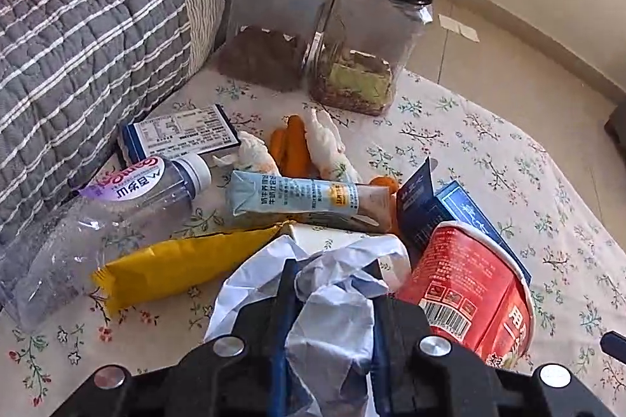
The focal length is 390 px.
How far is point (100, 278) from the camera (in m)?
0.172
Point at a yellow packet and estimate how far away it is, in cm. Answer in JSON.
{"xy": [168, 267], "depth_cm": 20.3}
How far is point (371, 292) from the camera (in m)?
0.098
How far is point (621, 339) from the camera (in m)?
0.203
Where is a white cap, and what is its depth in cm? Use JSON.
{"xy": [192, 164], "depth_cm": 27.4}
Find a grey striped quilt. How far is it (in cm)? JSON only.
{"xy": [20, 89], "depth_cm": 18.6}
